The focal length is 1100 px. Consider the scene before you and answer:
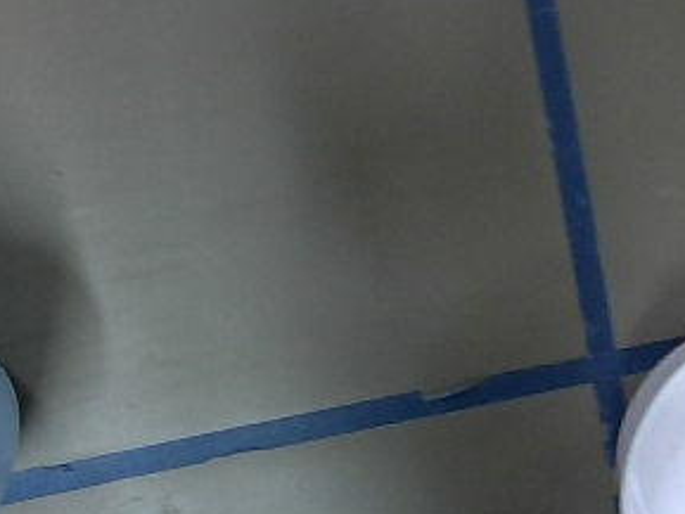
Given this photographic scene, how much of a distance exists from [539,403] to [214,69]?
0.157m

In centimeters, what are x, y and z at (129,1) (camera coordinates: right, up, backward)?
(-6.8, 8.2, -35.8)

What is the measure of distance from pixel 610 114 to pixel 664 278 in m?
0.058

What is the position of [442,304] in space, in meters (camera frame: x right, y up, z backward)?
(0.034, -0.016, -0.372)

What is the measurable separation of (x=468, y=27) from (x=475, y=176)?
0.048m

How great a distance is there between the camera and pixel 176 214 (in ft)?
1.199

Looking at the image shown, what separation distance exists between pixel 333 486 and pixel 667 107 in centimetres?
17.0

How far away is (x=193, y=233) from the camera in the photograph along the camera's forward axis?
366 mm

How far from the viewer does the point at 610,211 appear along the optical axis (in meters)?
0.371

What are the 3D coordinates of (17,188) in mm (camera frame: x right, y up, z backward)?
(-107, 22, -363)

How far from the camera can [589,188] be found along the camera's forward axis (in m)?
0.370

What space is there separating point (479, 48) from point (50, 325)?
0.556 ft

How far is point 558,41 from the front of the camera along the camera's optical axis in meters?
0.364

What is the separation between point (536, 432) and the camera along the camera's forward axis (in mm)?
378

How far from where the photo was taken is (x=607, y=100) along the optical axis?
367 mm

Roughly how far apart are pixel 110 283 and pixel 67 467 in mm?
66

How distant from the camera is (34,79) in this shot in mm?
359

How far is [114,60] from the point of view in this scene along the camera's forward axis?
1.179 ft
